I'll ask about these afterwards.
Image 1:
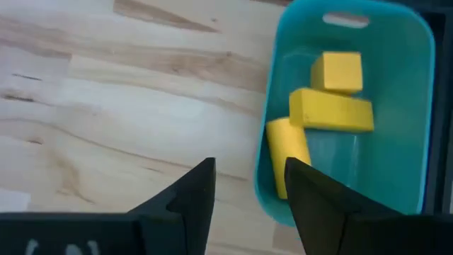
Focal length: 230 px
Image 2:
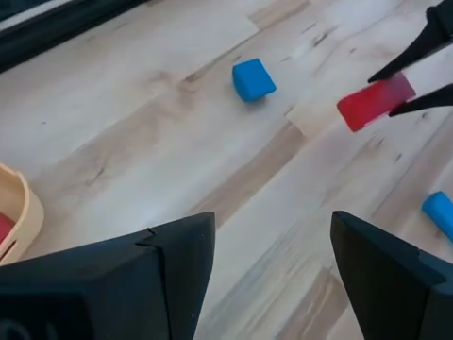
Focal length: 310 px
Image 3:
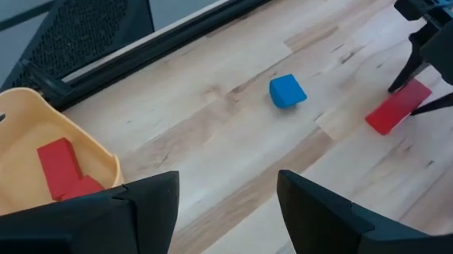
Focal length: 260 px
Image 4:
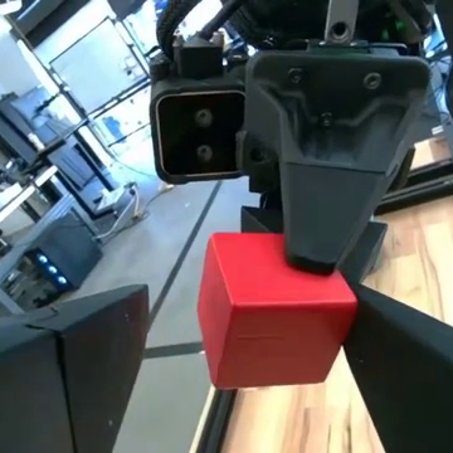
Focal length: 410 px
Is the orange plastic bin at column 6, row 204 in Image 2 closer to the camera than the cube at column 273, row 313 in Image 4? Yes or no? no
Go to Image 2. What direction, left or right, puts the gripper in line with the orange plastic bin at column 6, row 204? left
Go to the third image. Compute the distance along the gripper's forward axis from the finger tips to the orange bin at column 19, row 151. 16.4 cm
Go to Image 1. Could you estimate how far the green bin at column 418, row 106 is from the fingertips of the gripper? 13.2 cm
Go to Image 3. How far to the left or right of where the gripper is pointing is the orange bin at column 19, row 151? left by 21.7 cm
